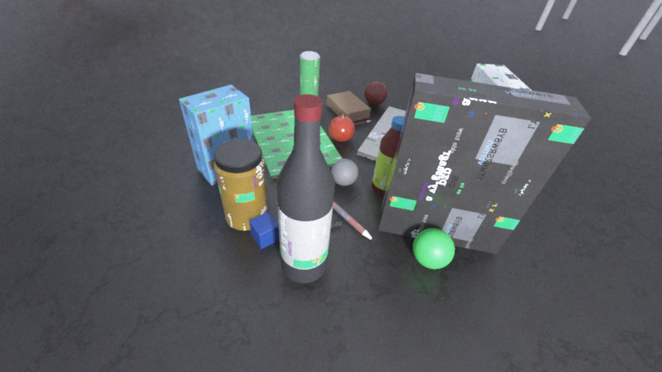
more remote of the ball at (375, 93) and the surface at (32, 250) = The ball at (375, 93)
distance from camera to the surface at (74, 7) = 55.7 inches
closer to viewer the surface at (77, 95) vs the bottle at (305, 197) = The bottle at (305, 197)
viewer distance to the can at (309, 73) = 34.6 inches
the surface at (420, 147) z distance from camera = 18.8 inches
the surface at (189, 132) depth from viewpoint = 24.9 inches
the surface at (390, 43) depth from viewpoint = 53.5 inches
